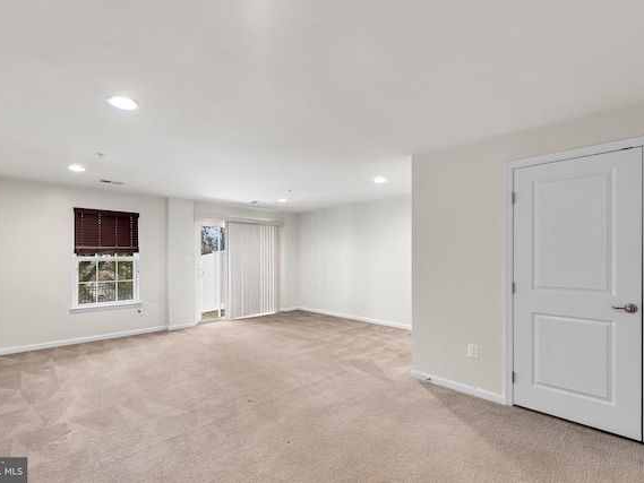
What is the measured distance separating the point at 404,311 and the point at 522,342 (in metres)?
3.25

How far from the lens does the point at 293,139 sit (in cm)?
307

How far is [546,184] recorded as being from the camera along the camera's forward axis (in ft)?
9.31

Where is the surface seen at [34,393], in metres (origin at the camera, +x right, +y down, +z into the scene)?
(-2.79, 1.47, 3.19)

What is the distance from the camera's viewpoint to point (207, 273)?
22.7 feet

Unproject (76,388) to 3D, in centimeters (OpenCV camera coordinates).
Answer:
(-247, 148, 332)

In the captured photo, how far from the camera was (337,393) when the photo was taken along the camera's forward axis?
3.27 m

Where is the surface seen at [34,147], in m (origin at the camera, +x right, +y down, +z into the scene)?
(-2.79, -0.91, 3.19)

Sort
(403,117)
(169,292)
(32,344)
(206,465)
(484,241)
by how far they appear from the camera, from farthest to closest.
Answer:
1. (169,292)
2. (32,344)
3. (484,241)
4. (403,117)
5. (206,465)

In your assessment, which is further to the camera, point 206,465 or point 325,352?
point 325,352

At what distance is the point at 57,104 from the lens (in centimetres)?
228

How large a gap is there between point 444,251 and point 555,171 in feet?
3.70

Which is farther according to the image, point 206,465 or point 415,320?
point 415,320

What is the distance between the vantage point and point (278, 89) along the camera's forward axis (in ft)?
7.03

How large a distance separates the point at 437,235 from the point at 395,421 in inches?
69.7

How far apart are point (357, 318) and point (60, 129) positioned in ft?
18.6

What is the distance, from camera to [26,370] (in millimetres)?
3807

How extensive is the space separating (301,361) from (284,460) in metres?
2.04

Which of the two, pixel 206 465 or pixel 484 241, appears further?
pixel 484 241

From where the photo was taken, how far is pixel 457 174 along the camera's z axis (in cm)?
334

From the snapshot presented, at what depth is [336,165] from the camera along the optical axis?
157 inches

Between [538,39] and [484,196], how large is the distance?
1.65 meters

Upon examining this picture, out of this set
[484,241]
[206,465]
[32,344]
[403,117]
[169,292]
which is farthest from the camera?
[169,292]
